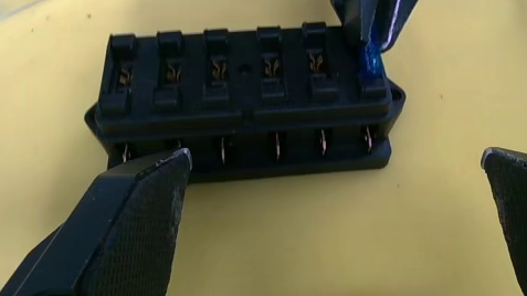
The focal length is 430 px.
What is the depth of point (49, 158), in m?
0.14
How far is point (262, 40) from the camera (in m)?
0.14
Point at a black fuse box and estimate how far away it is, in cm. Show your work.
Pixel: (267, 102)
Edges: (87, 113), (403, 93)
Apparent size = √((403 − 87)² + (113 − 93)²) = 317 px
Physical size ≈ 10.0 cm
Depth = focal length × physical size ÷ apparent size = 430 × 10.0 ÷ 317 = 13.6 cm
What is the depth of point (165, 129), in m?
0.12
